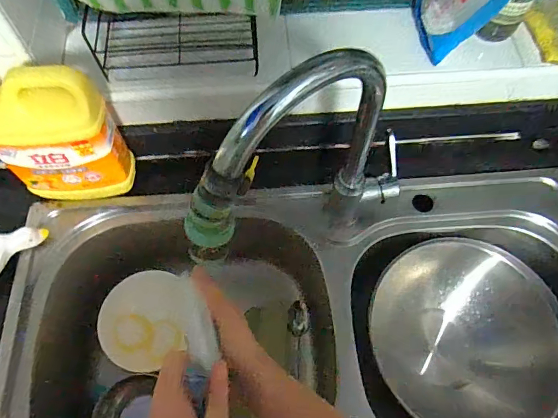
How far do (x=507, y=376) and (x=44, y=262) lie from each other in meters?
0.682

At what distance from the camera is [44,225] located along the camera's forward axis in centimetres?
60.7

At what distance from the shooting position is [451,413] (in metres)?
0.640

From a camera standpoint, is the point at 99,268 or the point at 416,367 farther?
the point at 416,367

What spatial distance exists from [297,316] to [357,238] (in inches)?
7.35

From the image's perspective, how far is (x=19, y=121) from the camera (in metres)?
0.489

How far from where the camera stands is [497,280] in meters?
0.669

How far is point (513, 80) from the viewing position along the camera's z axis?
625 mm

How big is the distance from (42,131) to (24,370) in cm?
30.3

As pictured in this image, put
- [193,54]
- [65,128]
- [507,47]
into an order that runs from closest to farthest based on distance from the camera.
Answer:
[65,128] → [193,54] → [507,47]

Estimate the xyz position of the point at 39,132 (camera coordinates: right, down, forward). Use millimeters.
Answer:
(-282, -90, 500)

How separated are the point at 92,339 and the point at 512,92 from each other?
0.726m

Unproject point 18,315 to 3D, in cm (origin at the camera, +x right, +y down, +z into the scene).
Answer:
(-34.1, 13.9, 55.7)

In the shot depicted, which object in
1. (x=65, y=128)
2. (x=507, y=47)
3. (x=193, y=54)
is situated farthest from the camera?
(x=507, y=47)

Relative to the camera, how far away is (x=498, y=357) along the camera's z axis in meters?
0.643

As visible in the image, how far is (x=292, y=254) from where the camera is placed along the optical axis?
0.729m

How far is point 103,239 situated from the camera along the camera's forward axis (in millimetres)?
633

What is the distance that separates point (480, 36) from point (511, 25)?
4.1 cm

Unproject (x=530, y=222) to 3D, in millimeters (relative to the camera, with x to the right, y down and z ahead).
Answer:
(356, 20, 601)

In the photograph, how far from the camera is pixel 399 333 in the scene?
2.210 feet

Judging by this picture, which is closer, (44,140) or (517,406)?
(44,140)

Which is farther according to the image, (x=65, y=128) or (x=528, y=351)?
(x=528, y=351)

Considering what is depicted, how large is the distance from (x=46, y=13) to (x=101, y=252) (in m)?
0.333
